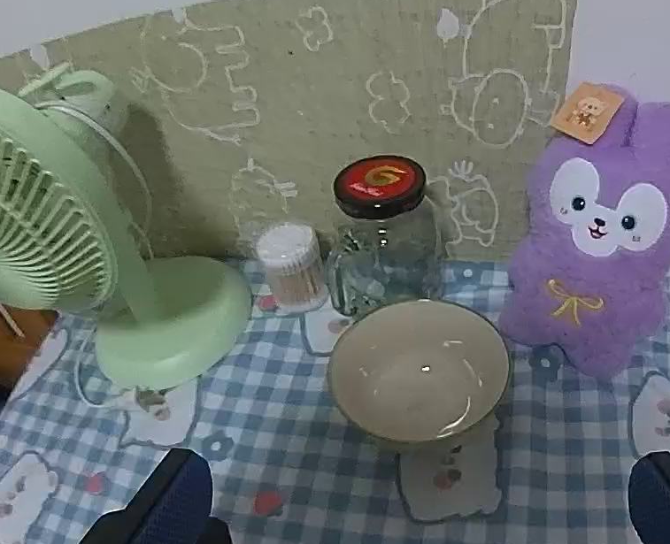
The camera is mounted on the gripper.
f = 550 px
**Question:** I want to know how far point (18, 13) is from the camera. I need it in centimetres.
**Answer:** About 44.2 cm

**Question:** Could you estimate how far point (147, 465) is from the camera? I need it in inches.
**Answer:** About 16.6 in

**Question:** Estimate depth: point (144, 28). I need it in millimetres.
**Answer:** About 435 mm

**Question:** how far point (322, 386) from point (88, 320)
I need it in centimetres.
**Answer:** About 29.6 cm

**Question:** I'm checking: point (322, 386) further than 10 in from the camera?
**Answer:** Yes

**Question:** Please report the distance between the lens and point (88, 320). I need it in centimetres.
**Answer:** About 56.8 cm

